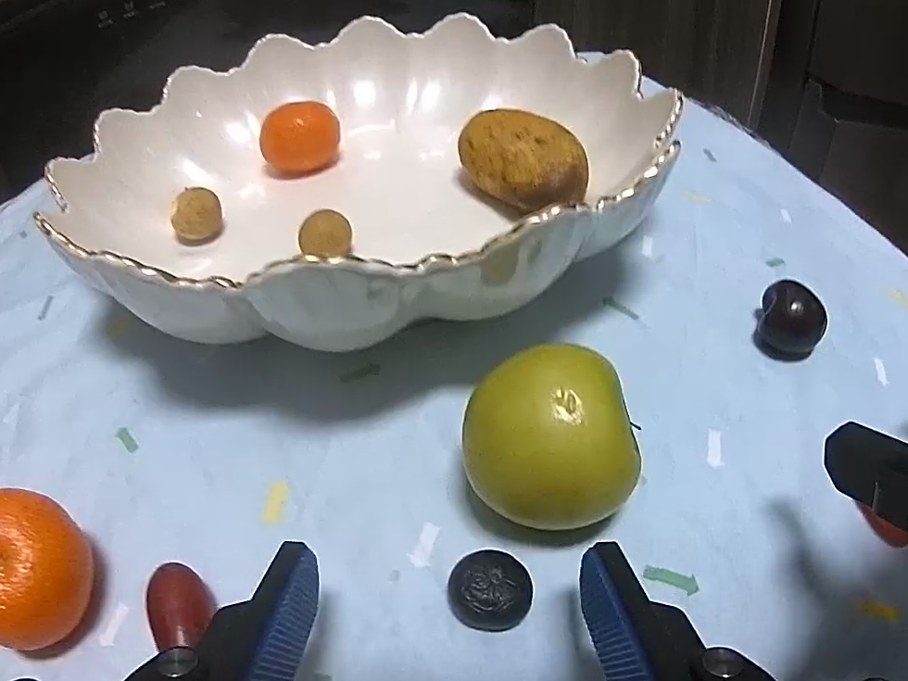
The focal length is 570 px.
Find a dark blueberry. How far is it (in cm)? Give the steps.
Pixel: (490, 591)
Edge pixels: (447, 591), (533, 591)
Span in the image = 533 - 447 = 86 px
Actual span ≈ 2.1 cm
Depth = focal length * actual span / span in the image = 570 * 2.1 / 86 = 13.9 cm
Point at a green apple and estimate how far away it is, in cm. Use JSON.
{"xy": [550, 436], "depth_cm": 12.7}
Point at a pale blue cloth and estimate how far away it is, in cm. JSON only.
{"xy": [289, 427], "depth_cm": 18.3}
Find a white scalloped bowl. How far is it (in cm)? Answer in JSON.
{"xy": [363, 311], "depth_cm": 14.8}
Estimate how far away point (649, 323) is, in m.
0.206
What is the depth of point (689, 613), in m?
0.133
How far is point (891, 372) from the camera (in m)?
0.181
